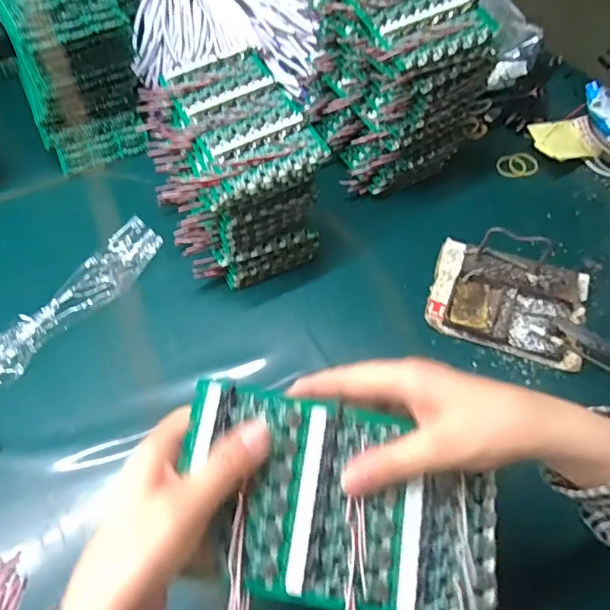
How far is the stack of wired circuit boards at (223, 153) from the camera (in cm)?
53.9
